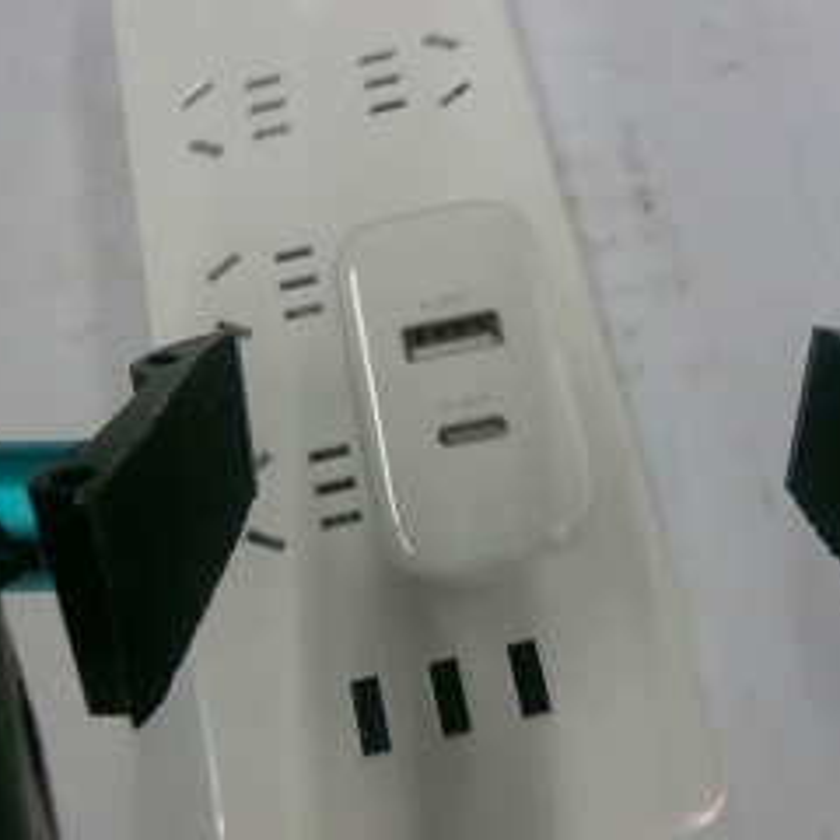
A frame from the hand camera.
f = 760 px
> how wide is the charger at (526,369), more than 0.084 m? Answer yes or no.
no
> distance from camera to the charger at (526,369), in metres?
In this image, the depth of the charger at (526,369) is roughly 0.145 m.
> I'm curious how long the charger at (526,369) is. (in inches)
The span of the charger at (526,369) along its longest direction is 2.8 in.
